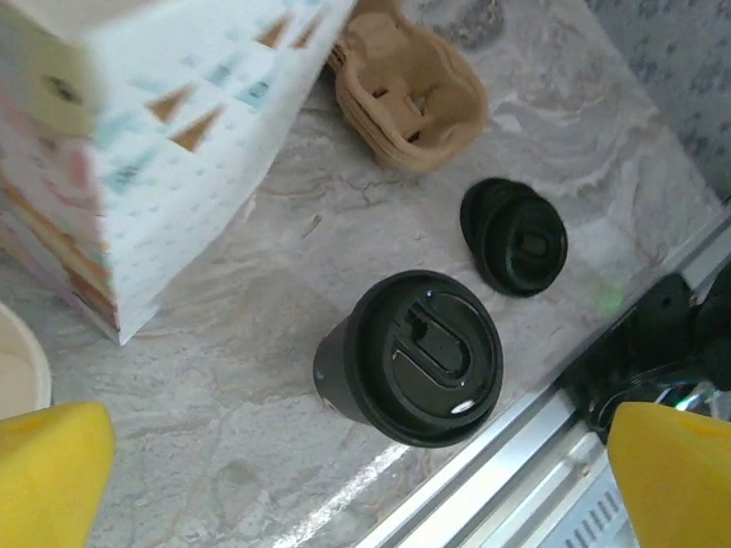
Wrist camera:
(1) Someone wants to drag the paper bag at (132, 129) to the loose black lid. Do they drag it right or left in the picture?
A: right
B: left
Solution: A
(2) Is the loose black lid too wide for the robot's fingers, which open to 5 inches?
A: No
B: Yes
Solution: A
(3) Is the paper bag at (132, 129) at a larger or smaller distance from the camera than the loose black lid? Pick farther or closer.
A: closer
B: farther
Solution: A
(4) To land on the paper bag at (132, 129), should the loose black lid move up or down on screen?
A: down
B: up
Solution: B
